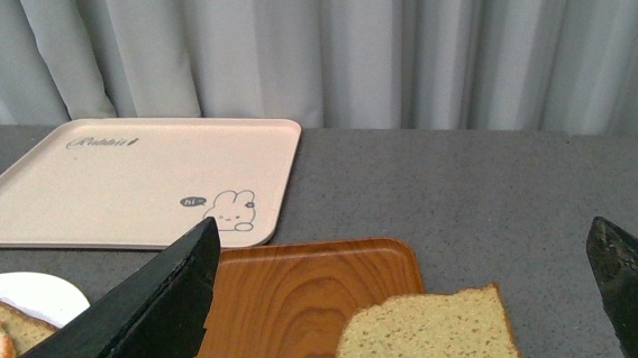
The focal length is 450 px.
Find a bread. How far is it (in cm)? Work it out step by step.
Pixel: (413, 341)
Edge pixels: (340, 337), (513, 337)
Size in the image = 513 - 340 = 173 px
Physical size ≈ 13.7 cm
Depth = focal length · physical size / size in the image = 450 · 13.7 / 173 = 35.6 cm
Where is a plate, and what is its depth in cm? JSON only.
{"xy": [46, 296], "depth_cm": 40.1}
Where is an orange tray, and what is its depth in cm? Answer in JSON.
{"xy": [285, 301], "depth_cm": 42.4}
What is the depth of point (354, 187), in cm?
57.6
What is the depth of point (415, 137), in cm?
68.7
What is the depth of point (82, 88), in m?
0.66
